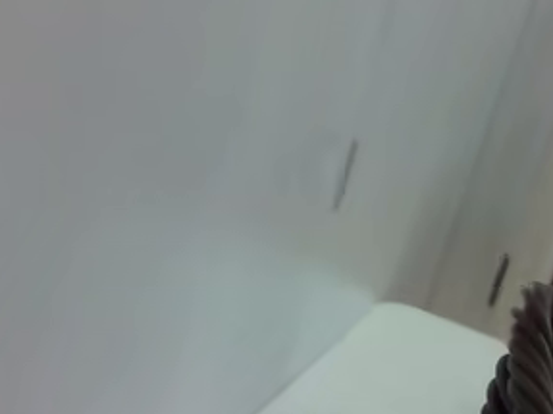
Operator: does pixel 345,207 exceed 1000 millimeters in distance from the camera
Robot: no
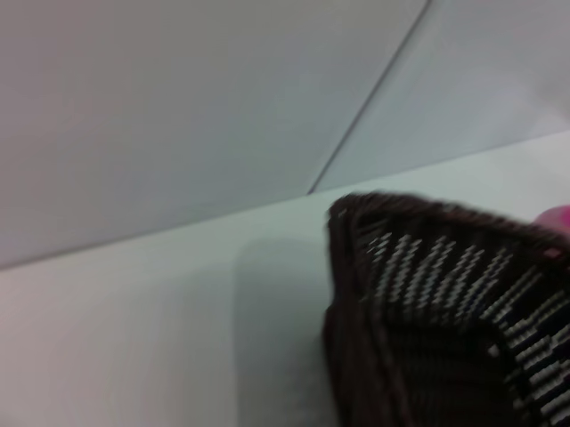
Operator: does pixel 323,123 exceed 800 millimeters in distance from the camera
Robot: no
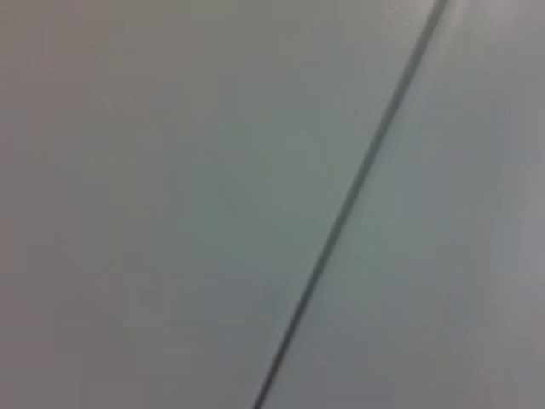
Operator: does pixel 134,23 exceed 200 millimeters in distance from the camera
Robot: yes
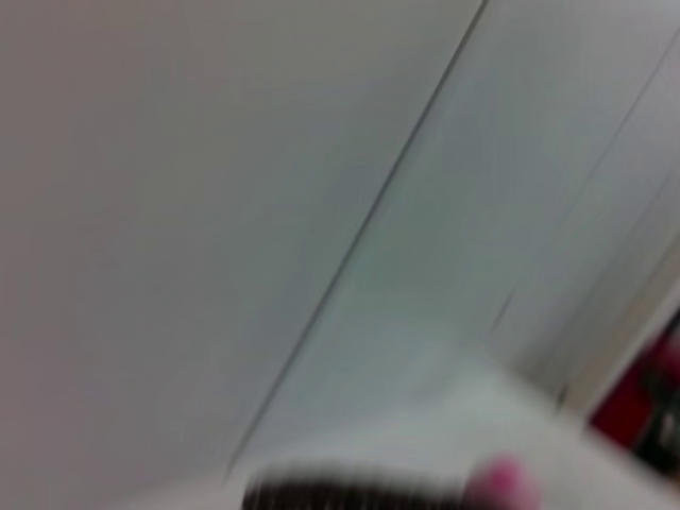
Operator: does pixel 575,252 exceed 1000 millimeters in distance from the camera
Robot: no
